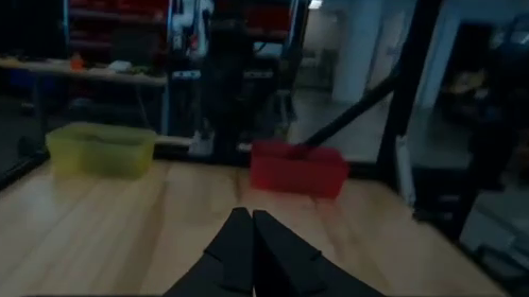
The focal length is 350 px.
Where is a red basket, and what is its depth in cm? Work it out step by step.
Pixel: (313, 176)
Endpoints: (252, 162), (346, 176)
Apparent span = √((346 − 252)² + (176 − 162)²) = 95 px
Actual span ≈ 17.8 cm
Distance = focal length × actual span ÷ apparent span = 350 × 17.8 ÷ 95 = 65.6 cm
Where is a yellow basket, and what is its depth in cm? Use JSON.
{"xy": [101, 150], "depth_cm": 62.5}
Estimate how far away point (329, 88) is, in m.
4.481
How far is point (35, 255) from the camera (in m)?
0.406
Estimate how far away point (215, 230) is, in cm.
49.9
